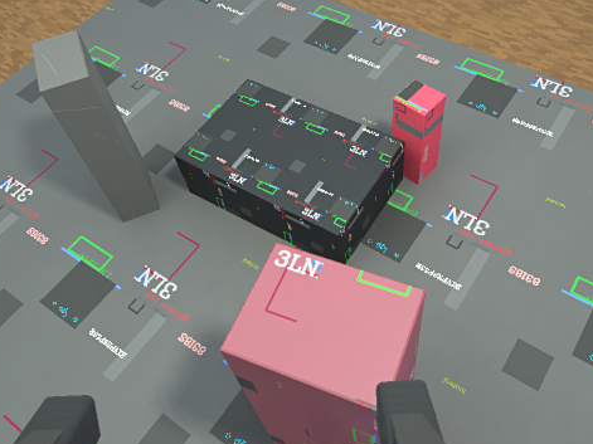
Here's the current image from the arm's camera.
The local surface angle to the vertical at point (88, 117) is 0°.
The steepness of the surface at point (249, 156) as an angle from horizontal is 0°.
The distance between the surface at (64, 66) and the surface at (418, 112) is 0.22 meters.
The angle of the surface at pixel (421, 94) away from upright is 90°.
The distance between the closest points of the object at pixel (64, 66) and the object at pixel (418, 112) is 0.18 meters.
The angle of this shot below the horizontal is 56°.
